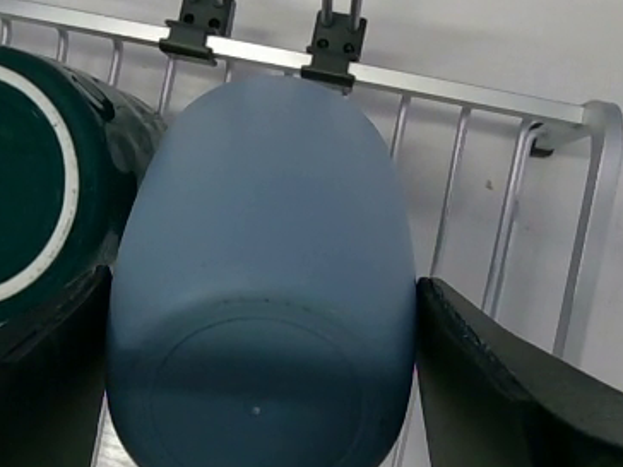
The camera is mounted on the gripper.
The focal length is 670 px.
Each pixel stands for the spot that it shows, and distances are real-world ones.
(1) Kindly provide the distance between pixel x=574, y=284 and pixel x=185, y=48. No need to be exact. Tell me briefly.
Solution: It's about 155 millimetres.
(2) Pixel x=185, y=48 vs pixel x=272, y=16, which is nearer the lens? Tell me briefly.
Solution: Pixel x=185, y=48 is closest.
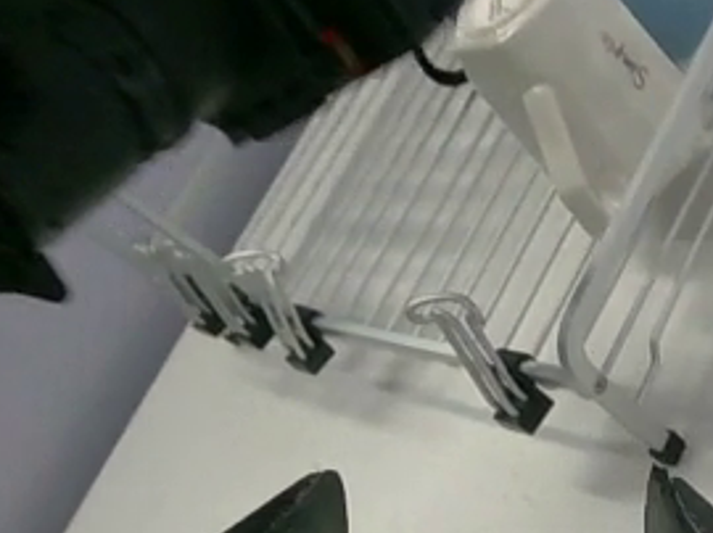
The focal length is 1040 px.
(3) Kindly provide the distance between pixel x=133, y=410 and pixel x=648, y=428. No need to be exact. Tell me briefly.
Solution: It's about 545 millimetres.
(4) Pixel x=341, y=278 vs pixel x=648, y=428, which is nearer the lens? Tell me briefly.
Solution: Pixel x=648, y=428 is closest.
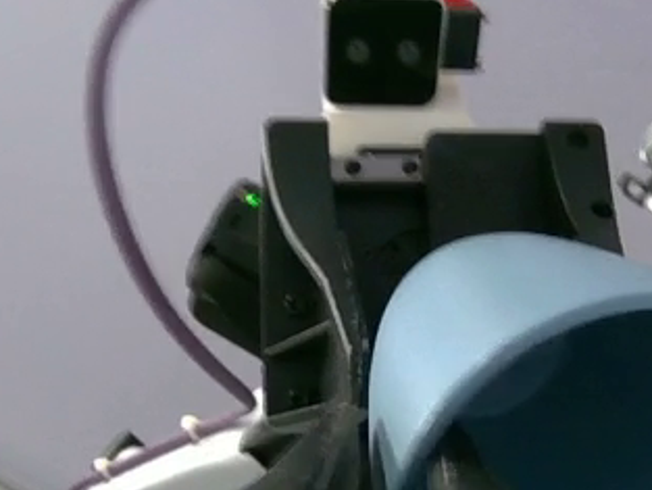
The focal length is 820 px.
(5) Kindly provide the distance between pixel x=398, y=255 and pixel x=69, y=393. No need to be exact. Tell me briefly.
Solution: It's about 659 millimetres.
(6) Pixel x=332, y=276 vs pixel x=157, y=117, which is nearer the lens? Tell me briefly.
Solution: Pixel x=332, y=276 is closest.
